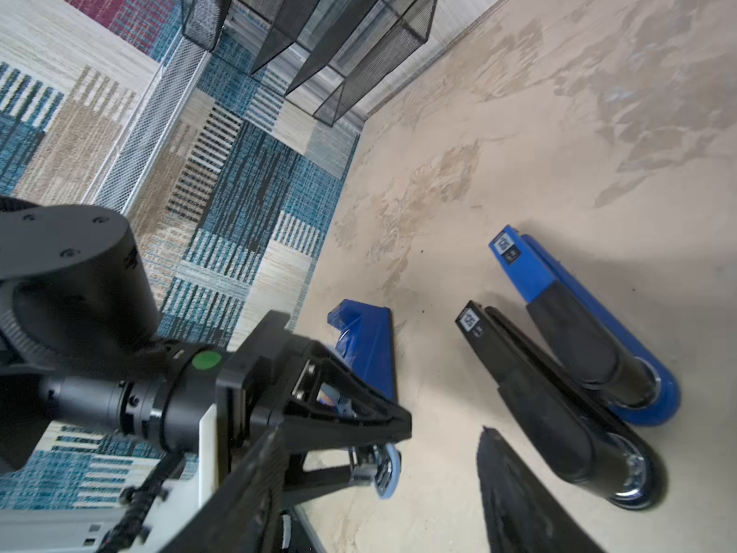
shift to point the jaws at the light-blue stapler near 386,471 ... 4 mm to the right and 84 mm down.
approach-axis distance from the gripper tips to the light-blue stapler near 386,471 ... 47 mm.
